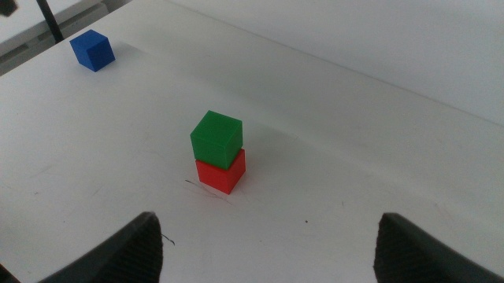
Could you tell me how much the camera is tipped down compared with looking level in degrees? 51
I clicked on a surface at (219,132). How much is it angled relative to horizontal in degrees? 0
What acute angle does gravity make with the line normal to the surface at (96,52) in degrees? 90
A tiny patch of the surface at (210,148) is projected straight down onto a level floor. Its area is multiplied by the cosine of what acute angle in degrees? 90
